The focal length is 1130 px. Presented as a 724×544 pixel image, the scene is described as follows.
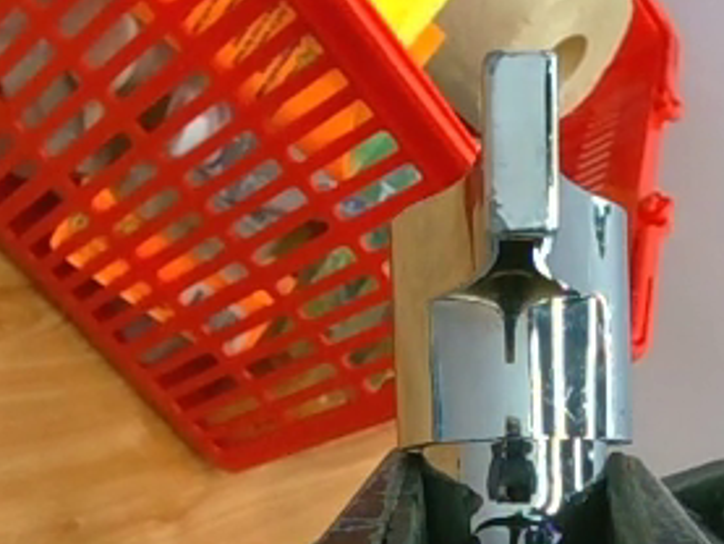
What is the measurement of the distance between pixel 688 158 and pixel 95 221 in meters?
0.476

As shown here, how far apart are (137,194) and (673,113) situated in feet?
1.148

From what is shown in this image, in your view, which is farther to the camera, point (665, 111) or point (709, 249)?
point (709, 249)

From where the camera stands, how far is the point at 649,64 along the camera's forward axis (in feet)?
2.509

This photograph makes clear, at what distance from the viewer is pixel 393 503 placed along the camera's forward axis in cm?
12.2

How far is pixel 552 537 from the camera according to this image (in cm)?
11.9

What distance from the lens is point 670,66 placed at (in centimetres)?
74.8

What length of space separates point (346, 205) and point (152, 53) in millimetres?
96

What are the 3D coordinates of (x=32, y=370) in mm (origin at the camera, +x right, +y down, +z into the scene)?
(-148, 46, 541)

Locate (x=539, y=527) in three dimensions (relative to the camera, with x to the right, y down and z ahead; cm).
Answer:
(1.9, 2.7, 11.9)

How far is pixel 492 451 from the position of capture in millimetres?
121

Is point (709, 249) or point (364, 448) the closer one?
point (364, 448)

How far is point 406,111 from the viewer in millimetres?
420

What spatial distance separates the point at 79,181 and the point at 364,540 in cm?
42.9

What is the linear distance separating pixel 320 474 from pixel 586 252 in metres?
0.552

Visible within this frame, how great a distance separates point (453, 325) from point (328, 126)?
34.0cm

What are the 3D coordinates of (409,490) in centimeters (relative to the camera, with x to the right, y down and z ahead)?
(0.6, 2.5, 12.7)

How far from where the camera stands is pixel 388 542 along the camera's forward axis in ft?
0.358

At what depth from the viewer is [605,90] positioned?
0.766 metres

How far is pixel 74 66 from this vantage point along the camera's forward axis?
48.1 centimetres
